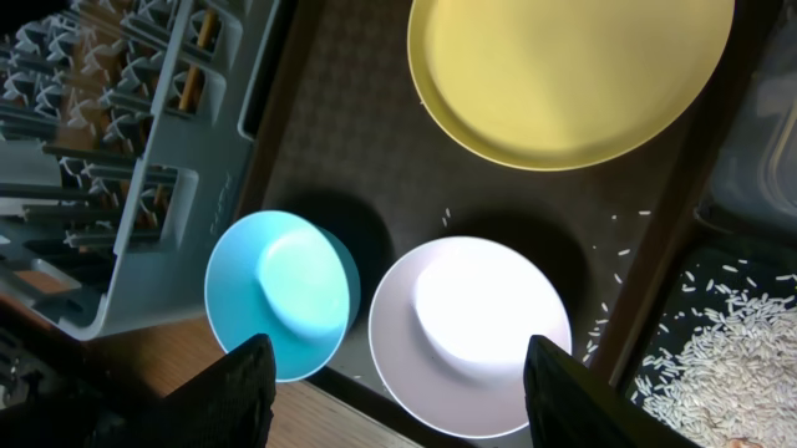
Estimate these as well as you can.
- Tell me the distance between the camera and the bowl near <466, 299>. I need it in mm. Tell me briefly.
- Maybe 272 mm.
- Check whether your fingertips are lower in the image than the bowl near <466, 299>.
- Yes.
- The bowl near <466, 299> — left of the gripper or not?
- No
